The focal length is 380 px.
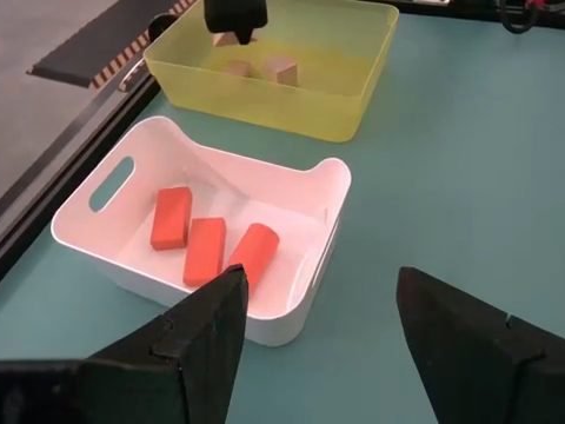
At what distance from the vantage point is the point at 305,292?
9.17 inches

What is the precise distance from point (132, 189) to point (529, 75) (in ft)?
1.549

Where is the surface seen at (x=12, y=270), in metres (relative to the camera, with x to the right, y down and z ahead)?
(-0.250, 0.054, 0.353)

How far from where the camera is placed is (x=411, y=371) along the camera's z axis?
0.898 feet

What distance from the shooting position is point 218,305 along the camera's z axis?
0.259 feet

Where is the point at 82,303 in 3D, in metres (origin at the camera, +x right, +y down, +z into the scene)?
(-0.172, 0.079, 0.329)

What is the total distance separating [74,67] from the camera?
6.946 ft

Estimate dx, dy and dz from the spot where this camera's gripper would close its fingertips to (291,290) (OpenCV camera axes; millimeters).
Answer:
(-5, 45, 208)

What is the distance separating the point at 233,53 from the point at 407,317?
51.1 centimetres

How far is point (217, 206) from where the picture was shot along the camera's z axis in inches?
14.74

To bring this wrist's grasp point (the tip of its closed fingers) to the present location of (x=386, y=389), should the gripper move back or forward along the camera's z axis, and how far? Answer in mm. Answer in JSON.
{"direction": "forward", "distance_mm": 159}

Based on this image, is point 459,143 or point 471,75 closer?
point 459,143

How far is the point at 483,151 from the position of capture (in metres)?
0.393

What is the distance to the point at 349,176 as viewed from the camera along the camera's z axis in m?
0.281

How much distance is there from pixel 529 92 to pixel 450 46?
0.122 m

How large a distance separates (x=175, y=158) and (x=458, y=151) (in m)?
0.288

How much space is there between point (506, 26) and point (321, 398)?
0.524 metres

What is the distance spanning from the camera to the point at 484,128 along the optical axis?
0.411 metres

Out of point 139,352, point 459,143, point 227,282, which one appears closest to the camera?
point 139,352

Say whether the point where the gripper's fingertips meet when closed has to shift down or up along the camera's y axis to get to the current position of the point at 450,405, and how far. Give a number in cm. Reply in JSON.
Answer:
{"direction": "down", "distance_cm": 2.0}

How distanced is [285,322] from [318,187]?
12.3 centimetres

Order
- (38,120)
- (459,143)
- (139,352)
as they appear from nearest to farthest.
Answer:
(139,352), (459,143), (38,120)

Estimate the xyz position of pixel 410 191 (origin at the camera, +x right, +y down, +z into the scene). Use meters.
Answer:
(0.125, -0.020, 0.370)

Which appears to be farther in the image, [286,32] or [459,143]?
[286,32]

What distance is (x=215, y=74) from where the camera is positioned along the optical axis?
15.92 inches

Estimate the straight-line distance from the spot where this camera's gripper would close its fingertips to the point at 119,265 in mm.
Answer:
194

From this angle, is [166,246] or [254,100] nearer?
[166,246]
